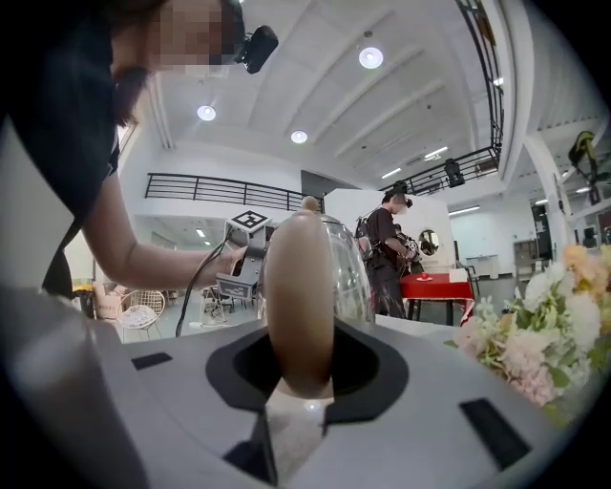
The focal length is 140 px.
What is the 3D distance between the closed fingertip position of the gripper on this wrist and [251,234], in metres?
0.181

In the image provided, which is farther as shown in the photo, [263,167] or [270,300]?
[263,167]

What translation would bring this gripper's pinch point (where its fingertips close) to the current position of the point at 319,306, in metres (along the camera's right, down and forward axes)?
(0.013, -0.016, -0.024)

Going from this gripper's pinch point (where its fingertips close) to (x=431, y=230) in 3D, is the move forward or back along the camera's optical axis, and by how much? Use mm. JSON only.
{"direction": "forward", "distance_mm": 2328}

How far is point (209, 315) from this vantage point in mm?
2326

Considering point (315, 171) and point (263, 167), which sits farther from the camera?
point (315, 171)

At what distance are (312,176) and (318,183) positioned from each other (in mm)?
414

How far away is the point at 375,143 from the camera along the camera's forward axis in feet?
17.630

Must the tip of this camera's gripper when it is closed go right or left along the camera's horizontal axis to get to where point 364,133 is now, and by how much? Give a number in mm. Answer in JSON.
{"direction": "right", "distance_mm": 2285}

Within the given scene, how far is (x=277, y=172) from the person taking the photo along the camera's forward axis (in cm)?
497.4

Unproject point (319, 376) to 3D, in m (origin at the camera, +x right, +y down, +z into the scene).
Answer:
(0.008, 0.097, 0.084)

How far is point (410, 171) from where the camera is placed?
6.053 m

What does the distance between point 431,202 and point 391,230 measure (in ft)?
8.010

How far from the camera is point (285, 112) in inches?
158.15

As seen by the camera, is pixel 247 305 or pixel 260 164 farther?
pixel 260 164

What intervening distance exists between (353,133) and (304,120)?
215.6cm

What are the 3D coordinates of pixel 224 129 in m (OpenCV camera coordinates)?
(-3.050, -4.195, 3.955)

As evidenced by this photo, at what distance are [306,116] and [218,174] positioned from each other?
3.831 metres

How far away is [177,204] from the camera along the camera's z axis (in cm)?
315.3

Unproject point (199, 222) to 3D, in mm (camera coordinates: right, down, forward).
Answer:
(-3435, -715, 3846)

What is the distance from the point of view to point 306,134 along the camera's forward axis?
204.84 inches

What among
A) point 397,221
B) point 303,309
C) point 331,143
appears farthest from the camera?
point 331,143

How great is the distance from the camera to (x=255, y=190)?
439.4 centimetres

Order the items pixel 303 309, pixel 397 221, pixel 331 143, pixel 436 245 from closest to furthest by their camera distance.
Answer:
pixel 303 309
pixel 436 245
pixel 397 221
pixel 331 143

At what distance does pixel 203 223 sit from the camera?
13.069 feet

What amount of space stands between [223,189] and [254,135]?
2.634m

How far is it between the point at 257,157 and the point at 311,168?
228.2 centimetres
